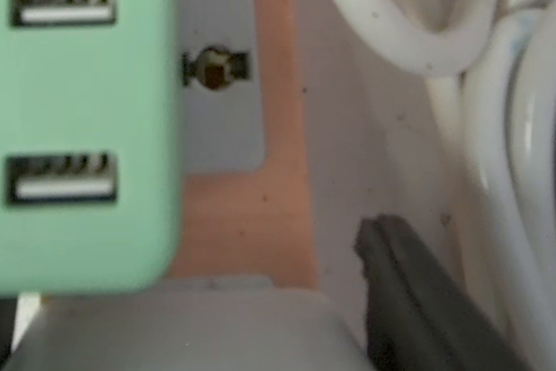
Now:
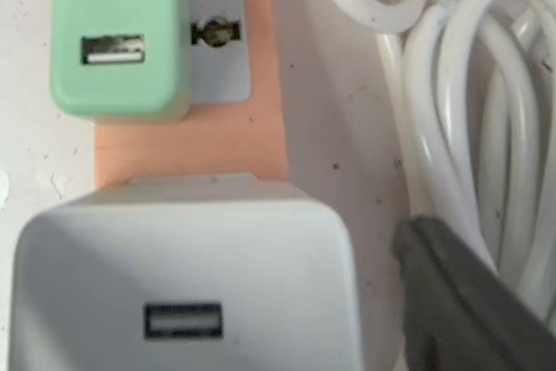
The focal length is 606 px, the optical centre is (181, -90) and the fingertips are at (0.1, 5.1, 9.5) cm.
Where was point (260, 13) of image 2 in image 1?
[278, 40]
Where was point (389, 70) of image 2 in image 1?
[442, 118]
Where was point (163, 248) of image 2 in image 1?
out of view
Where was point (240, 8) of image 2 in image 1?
[250, 34]
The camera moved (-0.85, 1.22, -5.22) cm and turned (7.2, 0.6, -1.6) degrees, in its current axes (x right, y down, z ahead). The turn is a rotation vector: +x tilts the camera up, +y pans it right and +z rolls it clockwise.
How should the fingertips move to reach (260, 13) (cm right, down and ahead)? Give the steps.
In image 1: (278, 40)
Lens distortion: small
Corrected for the turn = (278, 40) rotated by (-7.2, -0.6, 1.6) degrees = (270, 125)
Disparity in y = 125 - 13 = 112 px
Pixels from centre = 125 - (-90) = 215 px
Depth = (focal length * move down - pixels from centre * move ahead) / disparity = (606 * 1.22 - 215 * (-5.22)) / 112 = (739.32 - (-1122.3)) / 112 = 1861.62 / 112 = 16.6 cm
Right of the camera ≈ 2.2 cm
Down from the camera ≈ 2.6 cm
Offset = (right, down, depth) - fingertips = (2.2, 2.6, 16.6) - (0.1, 5.1, 9.5) = (2.1, -2.5, 7.1) cm
Between the fingers? no
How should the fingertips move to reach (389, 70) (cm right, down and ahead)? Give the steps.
In image 1: (442, 118)
Lens distortion: small
Corrected for the turn = (442, 118) rotated by (-7.2, -0.6, 1.6) degrees = (441, 214)
Disparity in y = 214 - 70 = 144 px
Pixels from centre = 214 - (-90) = 304 px
Depth = (focal length * move down - pixels from centre * move ahead) / disparity = (606 * 1.22 - 304 * (-5.22)) / 144 = (739.32 - (-1586.88)) / 144 = 2326.2 / 144 = 16.2 cm
Right of the camera ≈ 5.6 cm
Down from the camera ≈ 4.0 cm
Offset = (right, down, depth) - fingertips = (5.6, 4.0, 16.2) - (0.1, 5.1, 9.5) = (5.5, -1.1, 6.7) cm
Between the fingers? no
